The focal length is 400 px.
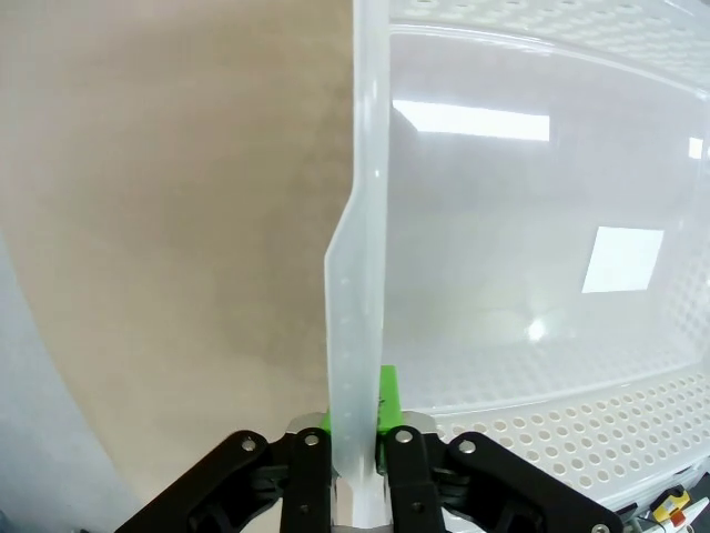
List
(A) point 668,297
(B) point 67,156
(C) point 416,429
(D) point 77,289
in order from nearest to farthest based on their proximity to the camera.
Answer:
(C) point 416,429
(B) point 67,156
(D) point 77,289
(A) point 668,297

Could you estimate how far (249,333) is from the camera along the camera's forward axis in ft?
0.58

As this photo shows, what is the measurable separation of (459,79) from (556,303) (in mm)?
116

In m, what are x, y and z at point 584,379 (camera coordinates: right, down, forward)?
(0.137, 0.064, 0.207)

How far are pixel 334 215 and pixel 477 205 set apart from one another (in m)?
0.06

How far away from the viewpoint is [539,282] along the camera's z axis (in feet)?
0.56

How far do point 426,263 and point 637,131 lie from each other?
11.4cm

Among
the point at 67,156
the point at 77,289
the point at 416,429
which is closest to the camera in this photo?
the point at 416,429

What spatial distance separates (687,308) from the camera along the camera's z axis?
19.2 cm

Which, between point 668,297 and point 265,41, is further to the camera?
point 668,297

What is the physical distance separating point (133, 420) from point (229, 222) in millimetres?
141

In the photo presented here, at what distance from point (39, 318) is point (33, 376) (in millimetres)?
52

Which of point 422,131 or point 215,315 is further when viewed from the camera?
point 215,315

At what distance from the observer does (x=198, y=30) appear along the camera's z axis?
119 mm

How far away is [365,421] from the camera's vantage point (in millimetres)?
107

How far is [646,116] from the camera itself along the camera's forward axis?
0.443 ft

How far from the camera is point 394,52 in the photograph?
12.6 centimetres

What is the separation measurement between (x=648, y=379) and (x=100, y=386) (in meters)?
0.34

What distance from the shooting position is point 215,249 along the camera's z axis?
15.7 centimetres

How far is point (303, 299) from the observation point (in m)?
0.17

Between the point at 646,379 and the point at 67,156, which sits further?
the point at 646,379

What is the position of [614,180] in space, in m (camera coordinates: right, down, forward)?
(0.115, -0.040, 0.149)

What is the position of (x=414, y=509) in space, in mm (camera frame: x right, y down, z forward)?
(13, 50, 74)
